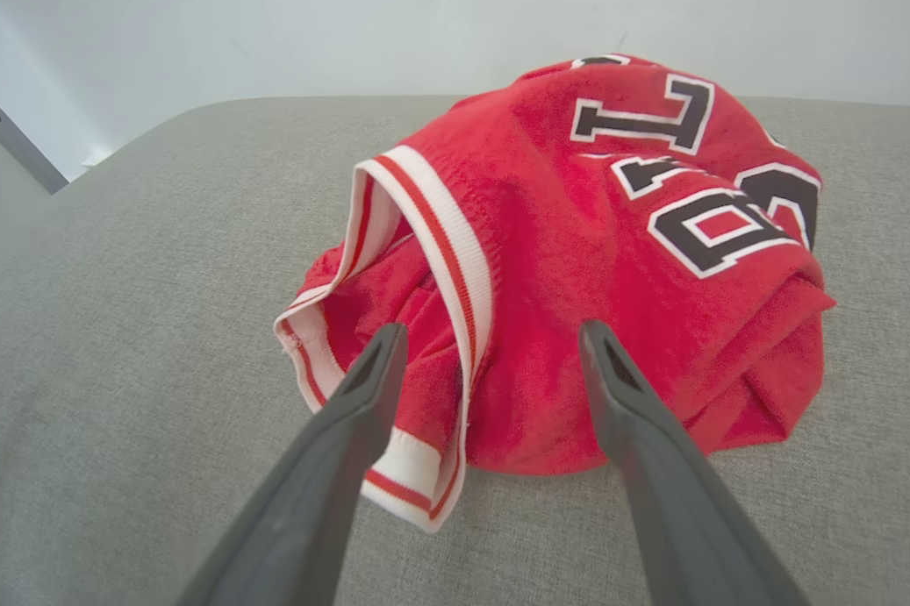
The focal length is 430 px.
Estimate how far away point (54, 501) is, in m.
0.208
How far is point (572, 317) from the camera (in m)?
0.136
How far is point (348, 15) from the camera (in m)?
0.560
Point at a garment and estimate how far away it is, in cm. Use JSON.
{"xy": [612, 219], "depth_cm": 14.1}
